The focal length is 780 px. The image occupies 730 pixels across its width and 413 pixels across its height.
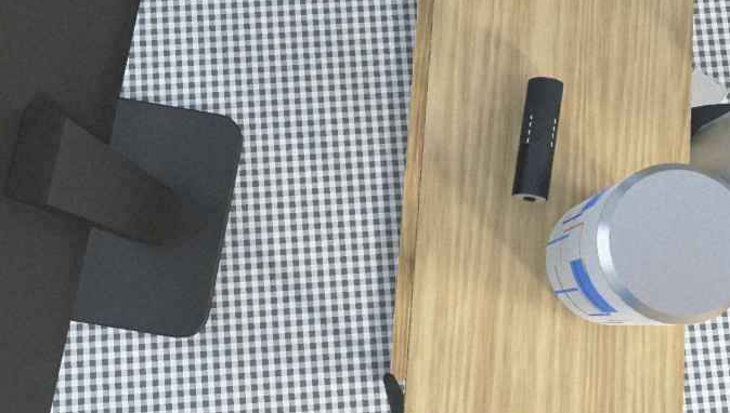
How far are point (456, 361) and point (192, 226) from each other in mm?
384

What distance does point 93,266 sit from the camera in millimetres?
745

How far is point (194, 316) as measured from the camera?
73.8cm

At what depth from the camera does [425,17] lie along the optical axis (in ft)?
2.54

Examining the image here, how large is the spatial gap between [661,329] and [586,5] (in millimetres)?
200

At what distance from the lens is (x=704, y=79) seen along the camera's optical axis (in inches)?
29.06

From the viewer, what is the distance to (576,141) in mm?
461

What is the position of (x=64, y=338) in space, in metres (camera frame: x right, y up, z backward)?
(-0.234, -0.104, -0.614)

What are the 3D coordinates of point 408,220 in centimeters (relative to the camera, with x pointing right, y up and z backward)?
(4.2, -1.3, -74.5)

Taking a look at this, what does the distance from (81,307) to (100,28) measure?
0.28 m

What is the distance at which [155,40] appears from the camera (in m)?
0.79

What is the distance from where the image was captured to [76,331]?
74.6 cm

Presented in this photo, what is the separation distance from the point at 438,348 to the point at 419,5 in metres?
0.44

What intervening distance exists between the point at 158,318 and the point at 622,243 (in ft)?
1.67

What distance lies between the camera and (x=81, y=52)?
0.56 m

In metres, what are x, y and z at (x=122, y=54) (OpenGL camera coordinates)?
(-0.195, 0.123, -0.639)

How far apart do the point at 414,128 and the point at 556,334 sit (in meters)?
0.35

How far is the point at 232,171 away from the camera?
758 millimetres
